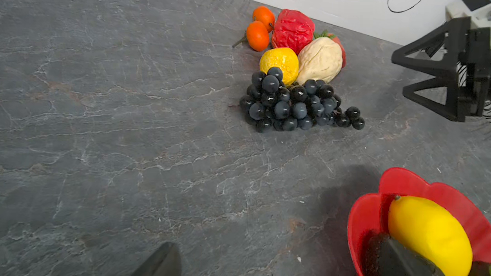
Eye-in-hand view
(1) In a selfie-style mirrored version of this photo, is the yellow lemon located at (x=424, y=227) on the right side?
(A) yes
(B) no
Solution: (B)
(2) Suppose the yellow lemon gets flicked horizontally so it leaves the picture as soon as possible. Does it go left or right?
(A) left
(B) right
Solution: (B)
